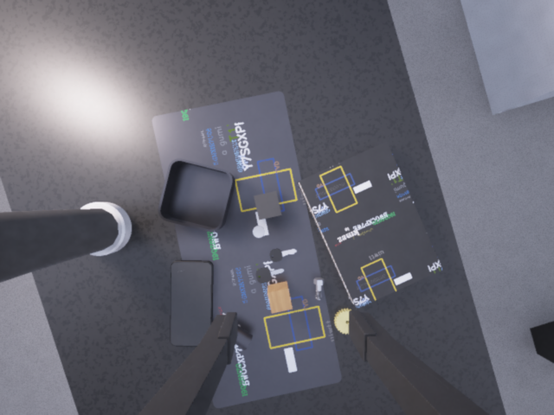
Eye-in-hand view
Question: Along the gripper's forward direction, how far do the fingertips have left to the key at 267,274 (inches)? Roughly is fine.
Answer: Estimated 11 in.

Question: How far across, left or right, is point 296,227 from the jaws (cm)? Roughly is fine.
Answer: 3 cm to the right, roughly.

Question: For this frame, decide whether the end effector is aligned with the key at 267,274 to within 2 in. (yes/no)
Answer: No.

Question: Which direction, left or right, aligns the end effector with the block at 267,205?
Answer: Left!

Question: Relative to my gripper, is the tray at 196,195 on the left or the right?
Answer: Left, as far as I can tell.

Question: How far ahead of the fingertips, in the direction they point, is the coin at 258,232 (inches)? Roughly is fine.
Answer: Approximately 11 in.

